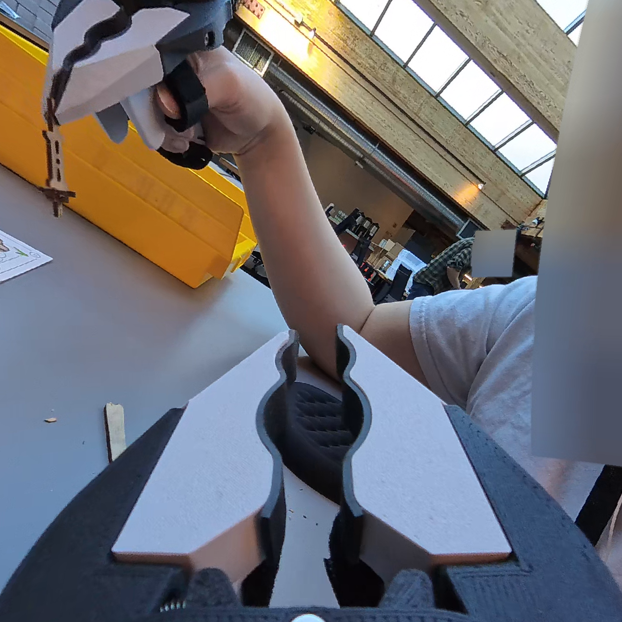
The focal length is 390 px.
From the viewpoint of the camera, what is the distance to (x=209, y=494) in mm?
70

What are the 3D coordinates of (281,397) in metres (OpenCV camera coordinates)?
(-0.008, 0.024, 0.100)

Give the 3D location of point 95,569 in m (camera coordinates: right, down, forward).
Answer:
(-0.034, 0.041, 0.057)

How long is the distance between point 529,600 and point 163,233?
0.423 metres

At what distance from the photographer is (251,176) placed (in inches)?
14.55

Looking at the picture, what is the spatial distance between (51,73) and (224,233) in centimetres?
20.6

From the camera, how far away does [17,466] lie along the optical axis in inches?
5.74

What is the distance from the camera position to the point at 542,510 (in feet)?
0.212

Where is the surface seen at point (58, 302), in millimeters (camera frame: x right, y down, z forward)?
(-163, -2, 261)

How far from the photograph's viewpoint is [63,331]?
23.7cm

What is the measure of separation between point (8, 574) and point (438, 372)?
0.359m

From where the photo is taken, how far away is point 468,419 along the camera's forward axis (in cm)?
8.8

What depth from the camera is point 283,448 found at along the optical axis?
0.833 ft

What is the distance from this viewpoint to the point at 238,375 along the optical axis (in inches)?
4.15

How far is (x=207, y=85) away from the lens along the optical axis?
287 millimetres

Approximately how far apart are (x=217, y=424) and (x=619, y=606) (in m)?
0.078
